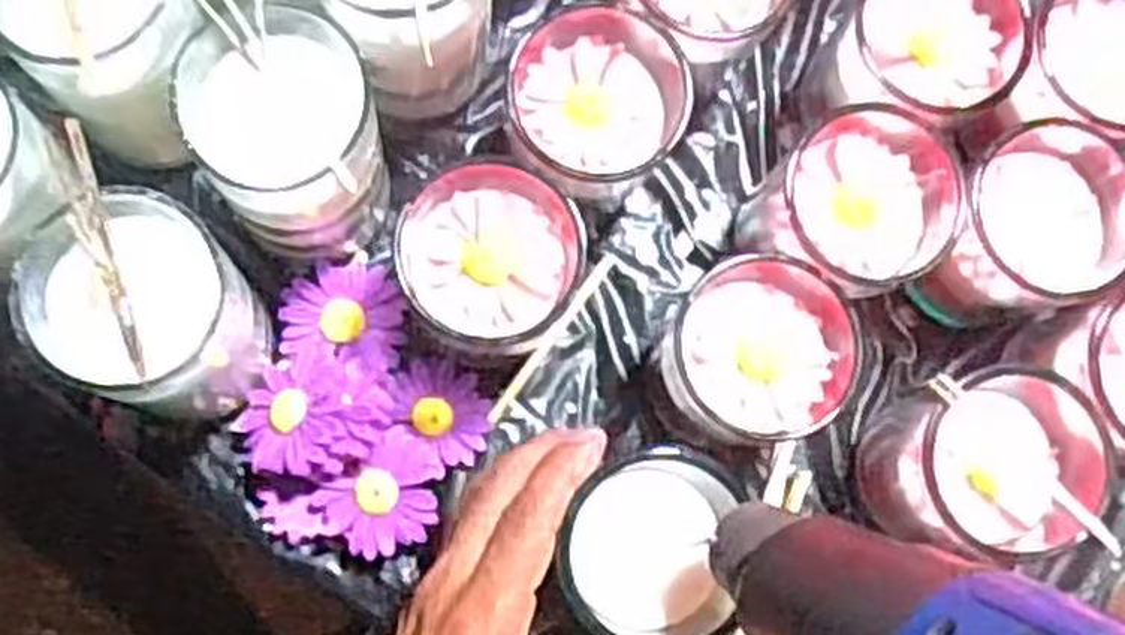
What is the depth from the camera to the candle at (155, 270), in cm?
43.4
